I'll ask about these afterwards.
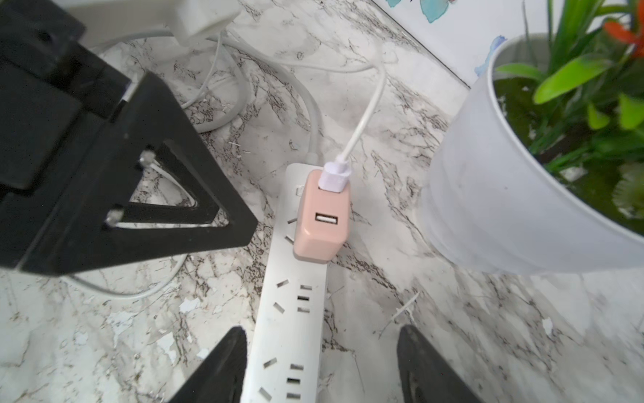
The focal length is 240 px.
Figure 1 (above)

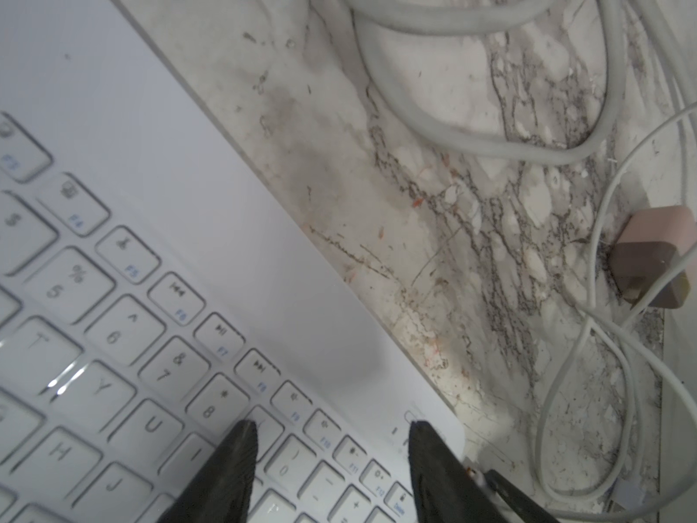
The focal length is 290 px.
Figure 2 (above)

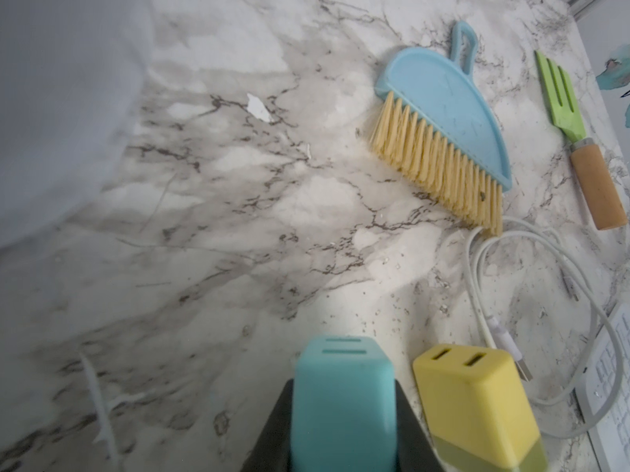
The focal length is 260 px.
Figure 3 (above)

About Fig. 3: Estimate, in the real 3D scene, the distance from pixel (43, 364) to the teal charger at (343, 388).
~85 mm
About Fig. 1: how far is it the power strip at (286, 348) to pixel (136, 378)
~95 mm
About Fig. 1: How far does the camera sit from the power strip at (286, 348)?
~142 mm
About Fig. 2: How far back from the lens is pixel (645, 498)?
~220 mm
